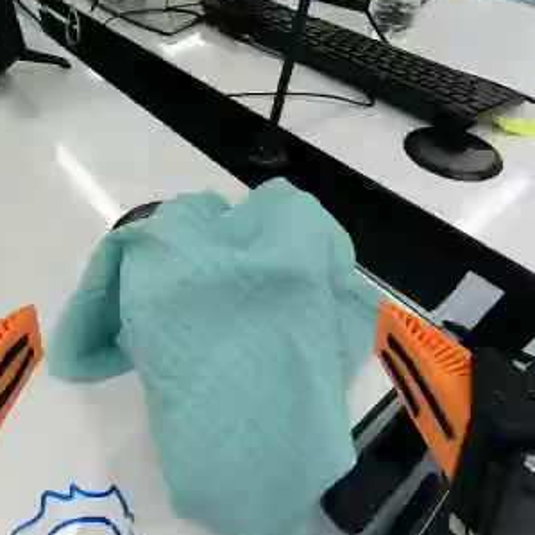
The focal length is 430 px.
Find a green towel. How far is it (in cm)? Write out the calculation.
Location: (240, 310)
Edge pixels: (129, 225), (349, 468)
Size in the image = sqrt((349 - 129)^2 + (468 - 225)^2) = 328 px
Physical size ≈ 16.0 cm
Depth = focal length * physical size / size in the image = 430 * 16.0 / 328 = 21.0 cm
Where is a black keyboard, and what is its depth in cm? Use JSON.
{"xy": [439, 95], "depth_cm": 43.9}
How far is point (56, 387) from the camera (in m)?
0.255
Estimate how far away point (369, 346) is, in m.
0.274
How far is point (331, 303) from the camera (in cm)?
22.7
